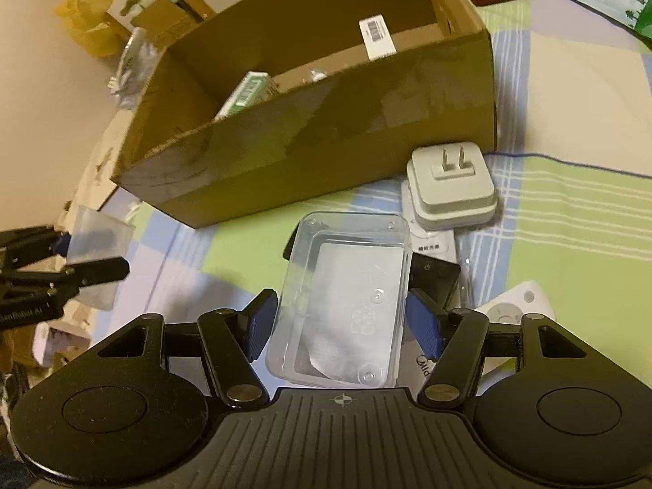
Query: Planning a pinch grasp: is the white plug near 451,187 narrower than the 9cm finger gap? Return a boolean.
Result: true
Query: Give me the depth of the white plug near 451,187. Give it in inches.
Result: 8.9in
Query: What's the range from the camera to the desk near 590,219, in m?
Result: 0.207m
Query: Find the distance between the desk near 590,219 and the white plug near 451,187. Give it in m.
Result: 0.118m
